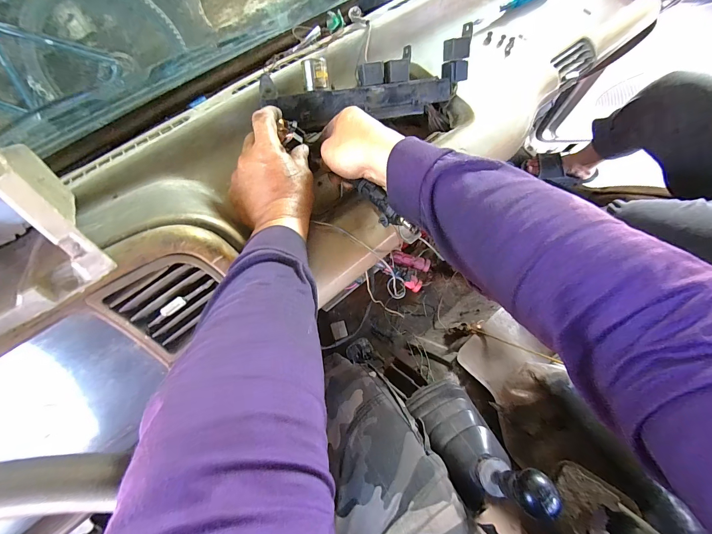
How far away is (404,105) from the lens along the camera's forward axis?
44.5 centimetres

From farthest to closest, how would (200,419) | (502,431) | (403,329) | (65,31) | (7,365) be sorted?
(65,31)
(403,329)
(502,431)
(7,365)
(200,419)

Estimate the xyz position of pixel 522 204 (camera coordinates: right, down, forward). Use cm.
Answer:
(13.0, -4.9, 24.5)

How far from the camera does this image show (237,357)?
0.19 meters

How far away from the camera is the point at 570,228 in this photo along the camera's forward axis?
8.67 inches

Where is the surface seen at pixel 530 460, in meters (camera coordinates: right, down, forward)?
(0.318, 0.353, 0.574)

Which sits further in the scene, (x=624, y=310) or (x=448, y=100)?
(x=448, y=100)

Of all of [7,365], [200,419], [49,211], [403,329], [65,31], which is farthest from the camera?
[65,31]

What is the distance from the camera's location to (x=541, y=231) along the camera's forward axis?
0.751ft

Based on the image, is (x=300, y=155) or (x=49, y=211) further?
(x=300, y=155)

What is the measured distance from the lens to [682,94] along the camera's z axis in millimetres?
653

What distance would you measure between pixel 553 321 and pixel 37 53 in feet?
6.08

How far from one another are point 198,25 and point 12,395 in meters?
1.68

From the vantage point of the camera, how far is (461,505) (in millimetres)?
433

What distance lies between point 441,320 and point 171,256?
74.4 cm

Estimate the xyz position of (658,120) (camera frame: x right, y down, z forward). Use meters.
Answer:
(0.692, -0.336, 0.721)

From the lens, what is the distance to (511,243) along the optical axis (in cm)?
24.0

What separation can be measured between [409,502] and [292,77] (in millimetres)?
580

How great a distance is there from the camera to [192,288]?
304 millimetres

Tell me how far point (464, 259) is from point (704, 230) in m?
0.61

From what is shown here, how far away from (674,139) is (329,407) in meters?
0.93

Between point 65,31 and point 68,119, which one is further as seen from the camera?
point 65,31

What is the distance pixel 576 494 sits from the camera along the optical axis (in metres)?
0.49
